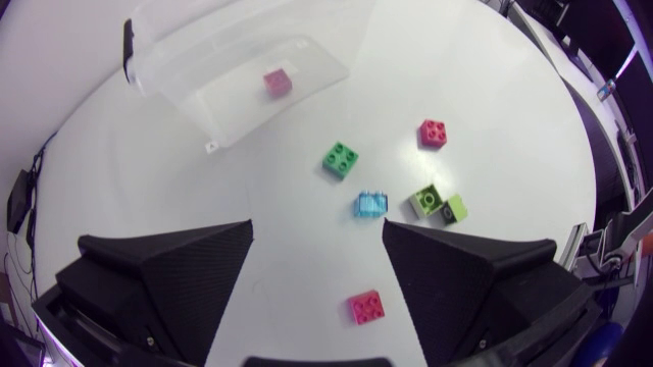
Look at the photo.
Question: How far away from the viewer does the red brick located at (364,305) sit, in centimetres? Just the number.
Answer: 20.8

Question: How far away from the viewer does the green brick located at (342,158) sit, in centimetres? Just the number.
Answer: 27.0

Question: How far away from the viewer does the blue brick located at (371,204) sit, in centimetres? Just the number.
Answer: 23.9

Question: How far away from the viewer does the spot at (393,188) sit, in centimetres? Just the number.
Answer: 27.7

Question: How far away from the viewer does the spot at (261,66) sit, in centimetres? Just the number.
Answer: 20.8

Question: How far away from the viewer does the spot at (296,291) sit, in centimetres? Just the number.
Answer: 23.3

